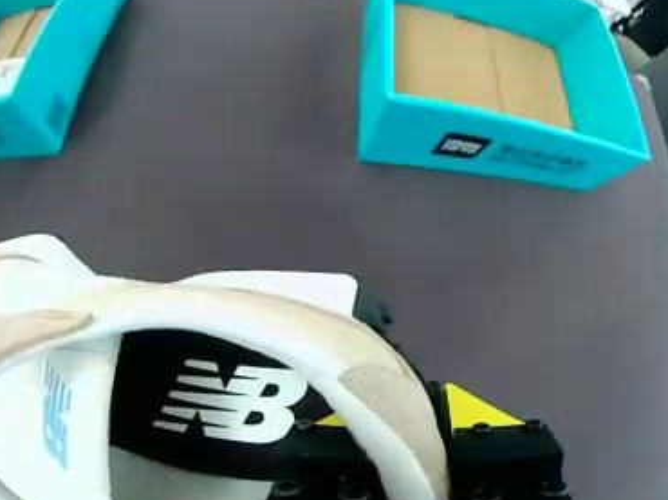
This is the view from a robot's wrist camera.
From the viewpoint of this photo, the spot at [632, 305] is 473 mm away.
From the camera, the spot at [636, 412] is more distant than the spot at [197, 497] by 327 mm.
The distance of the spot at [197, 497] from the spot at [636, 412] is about 654 mm.
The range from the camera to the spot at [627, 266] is 487 mm.
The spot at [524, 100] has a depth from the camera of 509 mm.
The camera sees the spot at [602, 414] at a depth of 429 mm.
